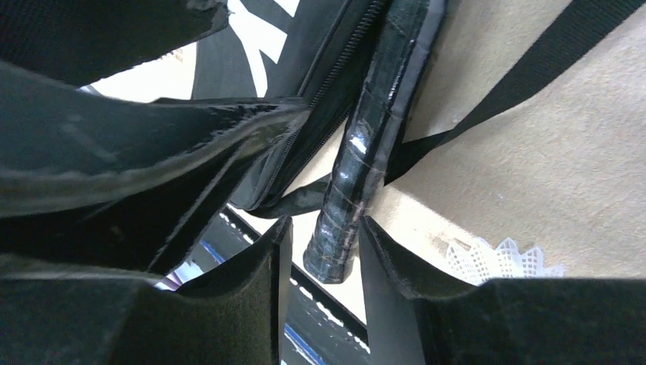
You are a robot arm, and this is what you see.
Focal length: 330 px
Input: How far are the tips of the gripper jaws from the black strap at (588, 19), in cm? A rough figure will do. Answer in JSON.
Output: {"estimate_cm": 12}
Input: How much more must the gripper move forward for its fingers to be level with the zip, in cm? A rough figure will do. Answer in JSON.
Output: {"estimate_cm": 4}
Input: left or right of the jaws: the zip
Answer in JSON.
Output: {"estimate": "right"}
